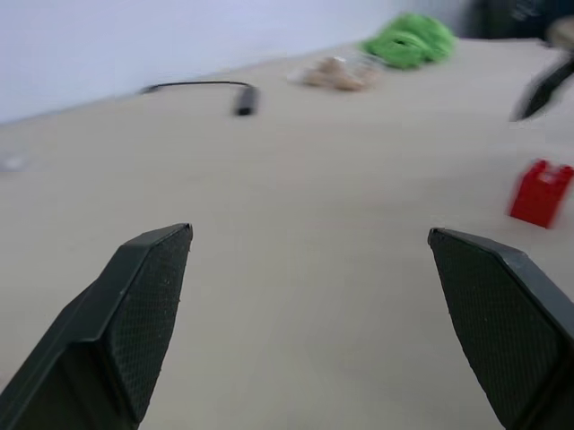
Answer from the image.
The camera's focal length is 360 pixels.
depth reading for the surface at (x=459, y=266) (cm):
8.6
the surface at (x=105, y=293) camera depth (cm):
6.3
the surface at (x=473, y=270) z-depth (cm):
8.0
camera range to the surface at (x=528, y=313) (cm):
6.4
estimated depth of the surface at (x=527, y=409) (cm):
6.3
the surface at (x=508, y=348) depth from viewpoint (cm):
6.8
Distance (the surface at (x=527, y=409), the surface at (x=459, y=266)) (cm):
3.3
